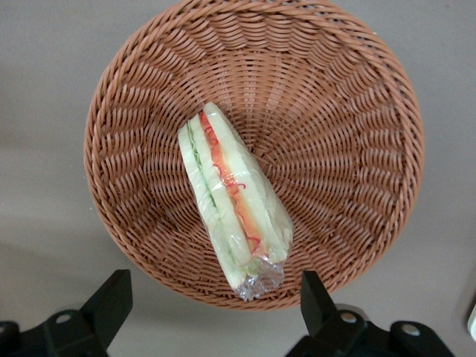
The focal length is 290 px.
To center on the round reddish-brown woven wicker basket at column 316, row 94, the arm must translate right.
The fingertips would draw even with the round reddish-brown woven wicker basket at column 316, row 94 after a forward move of 118 mm.
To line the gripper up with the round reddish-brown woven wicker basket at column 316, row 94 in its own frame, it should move 82 mm to the right and 114 mm up.
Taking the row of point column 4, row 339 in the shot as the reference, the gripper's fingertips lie above it.
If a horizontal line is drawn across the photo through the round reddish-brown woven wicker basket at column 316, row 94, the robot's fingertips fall below it.
